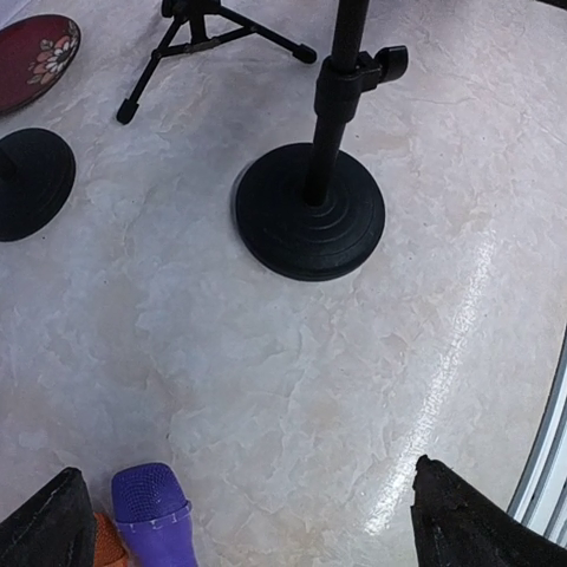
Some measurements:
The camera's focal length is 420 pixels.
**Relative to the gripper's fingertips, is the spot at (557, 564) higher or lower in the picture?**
lower

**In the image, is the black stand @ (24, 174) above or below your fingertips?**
above

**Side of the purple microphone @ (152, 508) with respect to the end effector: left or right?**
left

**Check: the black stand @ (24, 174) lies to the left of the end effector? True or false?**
true

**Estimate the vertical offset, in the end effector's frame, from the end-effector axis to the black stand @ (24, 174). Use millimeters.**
up by 34 mm

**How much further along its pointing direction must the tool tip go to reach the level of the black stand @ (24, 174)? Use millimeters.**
260 mm

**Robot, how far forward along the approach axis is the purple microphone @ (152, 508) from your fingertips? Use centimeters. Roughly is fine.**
7 cm

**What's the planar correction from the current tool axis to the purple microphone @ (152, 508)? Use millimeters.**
left by 54 mm and down by 120 mm

